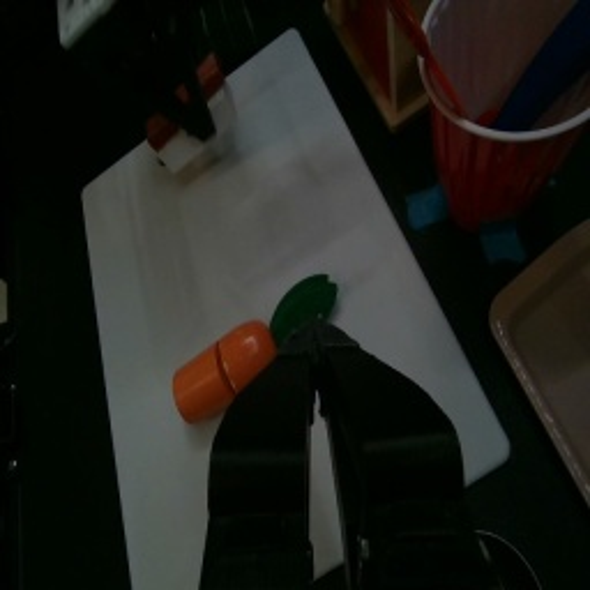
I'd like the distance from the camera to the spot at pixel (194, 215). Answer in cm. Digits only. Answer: 34.0
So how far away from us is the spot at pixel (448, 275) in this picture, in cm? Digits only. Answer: 26.1
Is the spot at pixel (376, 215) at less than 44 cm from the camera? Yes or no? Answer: Yes
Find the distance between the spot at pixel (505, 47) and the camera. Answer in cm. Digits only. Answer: 22.9
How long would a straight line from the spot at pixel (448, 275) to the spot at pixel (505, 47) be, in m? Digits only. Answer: 0.115
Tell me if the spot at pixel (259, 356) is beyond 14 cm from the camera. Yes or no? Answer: Yes
